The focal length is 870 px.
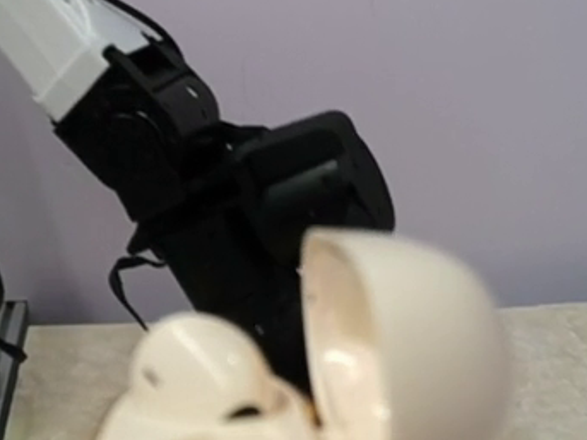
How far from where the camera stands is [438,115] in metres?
0.812

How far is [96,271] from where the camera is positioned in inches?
32.00

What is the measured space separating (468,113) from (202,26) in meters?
0.263

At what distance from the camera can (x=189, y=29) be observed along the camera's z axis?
743mm

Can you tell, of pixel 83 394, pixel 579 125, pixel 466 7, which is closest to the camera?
pixel 83 394

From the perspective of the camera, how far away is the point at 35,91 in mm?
442

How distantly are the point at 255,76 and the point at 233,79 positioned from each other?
0.066 feet

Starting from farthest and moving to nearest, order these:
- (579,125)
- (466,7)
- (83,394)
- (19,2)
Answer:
(579,125), (466,7), (83,394), (19,2)

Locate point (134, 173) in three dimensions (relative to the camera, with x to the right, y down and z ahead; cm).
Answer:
(-8.1, -2.3, 43.9)

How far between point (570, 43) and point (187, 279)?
51.0cm

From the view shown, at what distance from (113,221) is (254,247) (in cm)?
36.5

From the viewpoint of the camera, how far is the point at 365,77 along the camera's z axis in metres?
0.786

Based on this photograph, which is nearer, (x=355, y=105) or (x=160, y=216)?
(x=160, y=216)

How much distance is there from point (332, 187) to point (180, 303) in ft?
1.430

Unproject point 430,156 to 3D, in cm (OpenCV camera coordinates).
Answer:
(13.0, -5.9, 82.6)

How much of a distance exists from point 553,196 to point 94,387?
48.4 cm

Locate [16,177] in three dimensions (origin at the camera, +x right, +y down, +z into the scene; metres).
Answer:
(-0.252, -0.038, 0.767)

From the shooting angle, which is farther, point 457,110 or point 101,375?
point 457,110

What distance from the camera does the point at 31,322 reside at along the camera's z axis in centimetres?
82.0

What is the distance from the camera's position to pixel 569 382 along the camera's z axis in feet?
2.345

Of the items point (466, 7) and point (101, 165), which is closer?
point (101, 165)

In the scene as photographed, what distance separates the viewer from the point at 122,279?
81.9 centimetres

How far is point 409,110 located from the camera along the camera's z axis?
0.805m
